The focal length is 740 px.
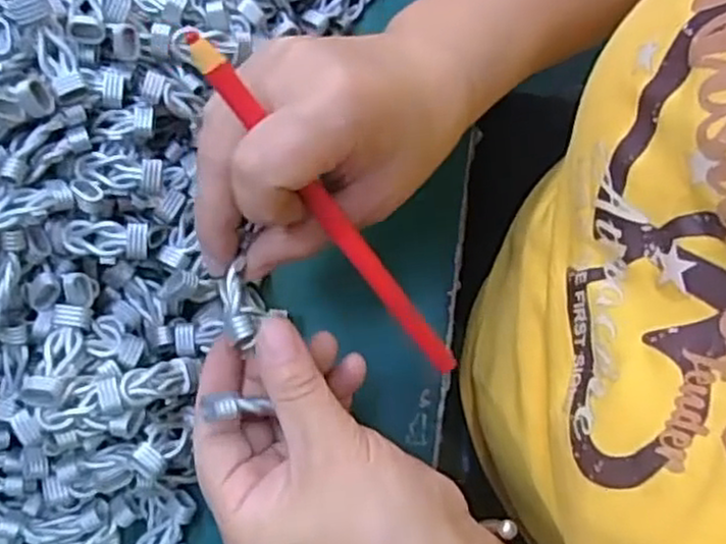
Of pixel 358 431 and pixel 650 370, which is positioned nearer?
pixel 650 370

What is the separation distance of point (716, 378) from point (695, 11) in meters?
0.108

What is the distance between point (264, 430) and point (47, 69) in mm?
180

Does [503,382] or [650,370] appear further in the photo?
[503,382]

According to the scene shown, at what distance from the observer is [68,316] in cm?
30.2

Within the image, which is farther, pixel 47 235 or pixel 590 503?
pixel 47 235

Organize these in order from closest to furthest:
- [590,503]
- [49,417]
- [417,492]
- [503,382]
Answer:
[590,503] < [417,492] < [49,417] < [503,382]

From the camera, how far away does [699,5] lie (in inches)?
8.76

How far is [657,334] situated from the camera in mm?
231

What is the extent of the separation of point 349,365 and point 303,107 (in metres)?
0.106

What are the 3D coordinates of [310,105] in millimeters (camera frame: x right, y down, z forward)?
(-17, -53, 236)

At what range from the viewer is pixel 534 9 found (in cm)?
29.7

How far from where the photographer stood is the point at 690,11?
0.742 ft

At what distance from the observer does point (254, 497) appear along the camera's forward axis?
0.838 feet

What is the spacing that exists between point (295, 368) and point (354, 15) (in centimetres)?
22.0

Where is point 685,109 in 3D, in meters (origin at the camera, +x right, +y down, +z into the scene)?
(0.095, -0.048, 0.222)

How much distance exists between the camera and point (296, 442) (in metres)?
0.253

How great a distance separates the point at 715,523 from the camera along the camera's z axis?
183 mm

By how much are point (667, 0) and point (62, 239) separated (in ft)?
0.814

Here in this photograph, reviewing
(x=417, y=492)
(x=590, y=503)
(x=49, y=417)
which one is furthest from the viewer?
(x=49, y=417)

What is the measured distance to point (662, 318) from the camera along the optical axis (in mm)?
232

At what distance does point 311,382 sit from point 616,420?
0.101 meters

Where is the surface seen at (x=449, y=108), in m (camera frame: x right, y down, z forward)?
(0.033, -0.063, 0.284)
